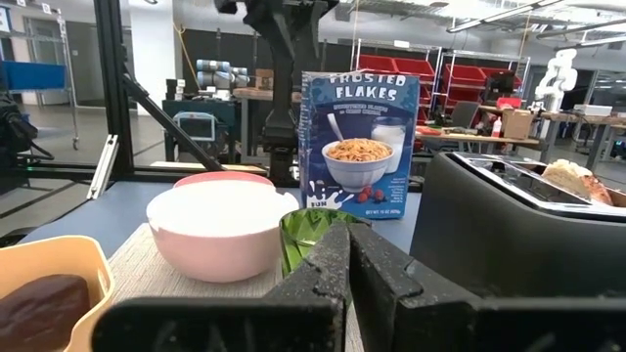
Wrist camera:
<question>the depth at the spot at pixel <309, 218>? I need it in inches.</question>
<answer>14</answer>
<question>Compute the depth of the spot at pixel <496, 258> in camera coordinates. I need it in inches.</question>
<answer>9</answer>
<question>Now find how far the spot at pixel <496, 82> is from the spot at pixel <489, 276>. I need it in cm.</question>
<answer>411</answer>
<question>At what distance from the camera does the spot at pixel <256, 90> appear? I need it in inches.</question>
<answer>103</answer>
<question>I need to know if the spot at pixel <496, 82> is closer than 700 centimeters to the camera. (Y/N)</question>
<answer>Y</answer>
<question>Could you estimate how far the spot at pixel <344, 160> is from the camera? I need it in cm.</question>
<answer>54</answer>
